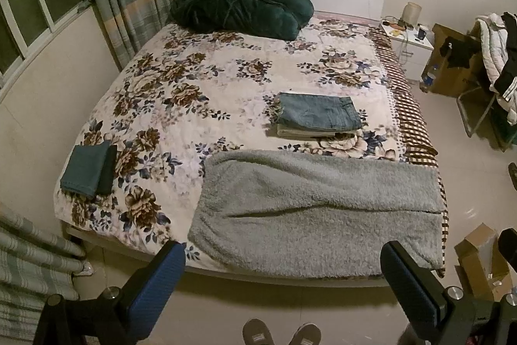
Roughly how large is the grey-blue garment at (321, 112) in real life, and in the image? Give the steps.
True span ≈ 29.3 cm
Edge pixels: (281, 110), (359, 115)
Apparent span = √((359 − 281)² + (115 − 110)²) = 78 px
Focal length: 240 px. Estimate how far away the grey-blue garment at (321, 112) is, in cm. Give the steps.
Distance = focal length × true span / apparent span = 240 × 29.3 / 78 = 90.2 cm
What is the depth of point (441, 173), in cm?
138.5
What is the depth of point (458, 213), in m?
1.23
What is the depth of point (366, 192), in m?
0.75
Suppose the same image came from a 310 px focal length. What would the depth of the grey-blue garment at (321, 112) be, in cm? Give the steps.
Distance = focal length × true span / apparent span = 310 × 29.3 / 78 = 116.4 cm
